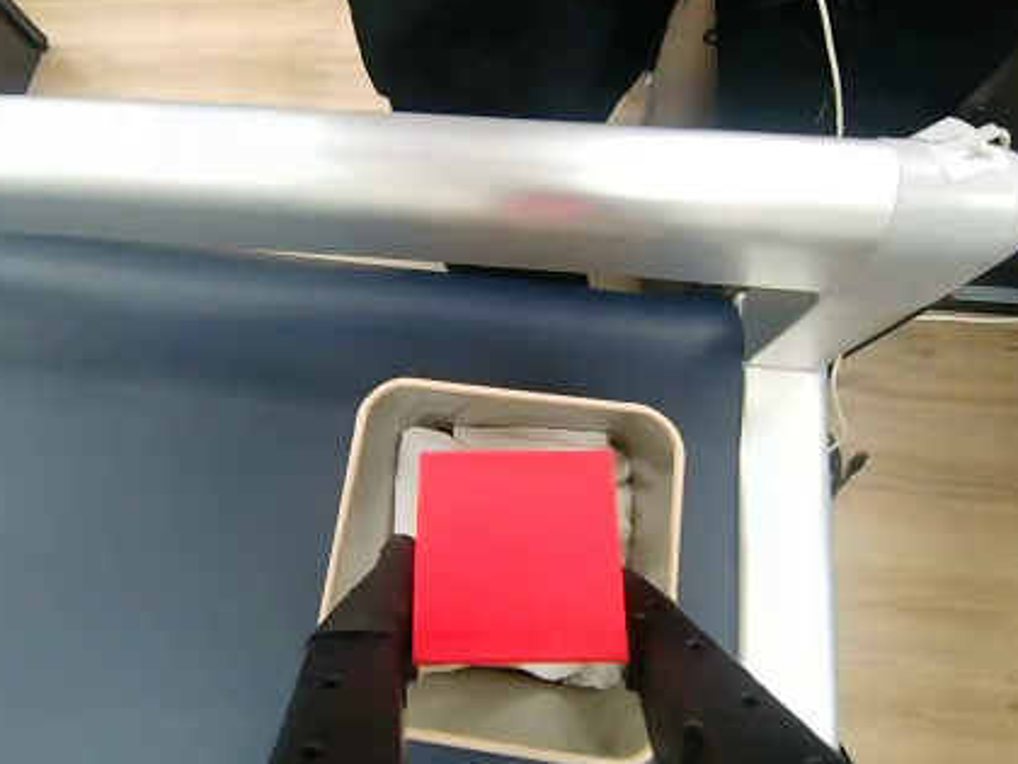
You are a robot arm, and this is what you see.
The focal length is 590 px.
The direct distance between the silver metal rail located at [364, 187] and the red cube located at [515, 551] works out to 8.9 centimeters.
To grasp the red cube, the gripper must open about 3.8 centimeters.
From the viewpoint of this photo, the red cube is 11.2 centimeters away.
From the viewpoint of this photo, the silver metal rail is 13.9 centimeters away.
